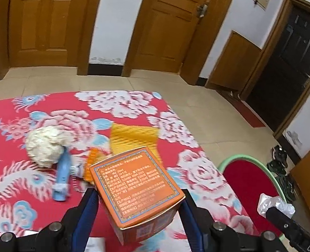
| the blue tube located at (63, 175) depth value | 0.198 metres |
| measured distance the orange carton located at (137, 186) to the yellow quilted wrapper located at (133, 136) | 0.187 metres |
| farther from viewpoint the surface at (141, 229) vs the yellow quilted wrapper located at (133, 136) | the yellow quilted wrapper located at (133, 136) |
